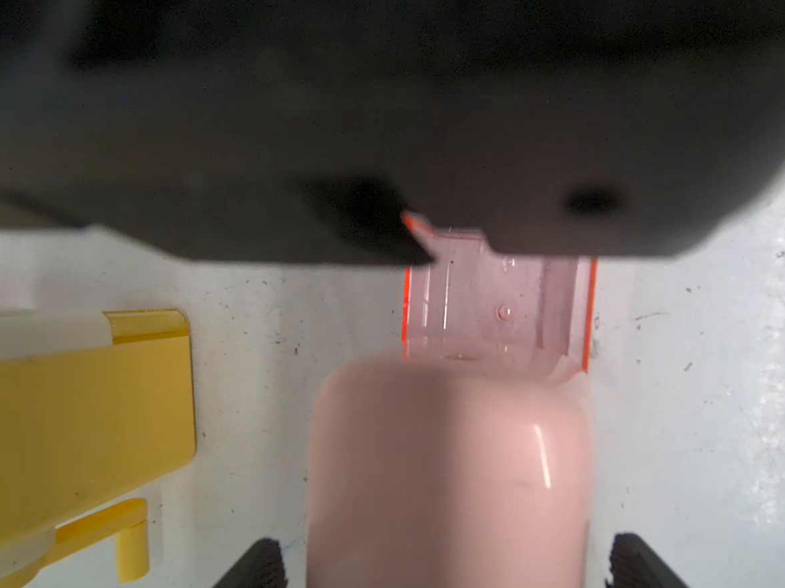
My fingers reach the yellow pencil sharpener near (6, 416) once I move 0.115 m left, 0.004 m up and 0.035 m forward.
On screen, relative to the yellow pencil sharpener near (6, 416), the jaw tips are lower.
